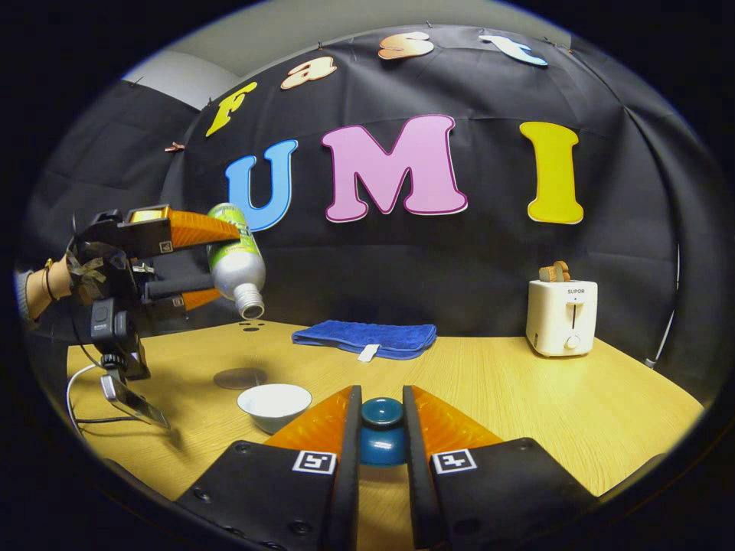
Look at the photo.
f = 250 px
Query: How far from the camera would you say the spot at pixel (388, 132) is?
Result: About 56.4 centimetres
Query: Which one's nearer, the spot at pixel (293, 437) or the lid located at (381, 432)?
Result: The spot at pixel (293, 437)
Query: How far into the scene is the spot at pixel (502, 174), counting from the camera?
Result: About 47.0 centimetres
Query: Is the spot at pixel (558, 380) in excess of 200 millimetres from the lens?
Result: Yes
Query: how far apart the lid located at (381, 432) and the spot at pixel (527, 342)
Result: About 53.7 centimetres
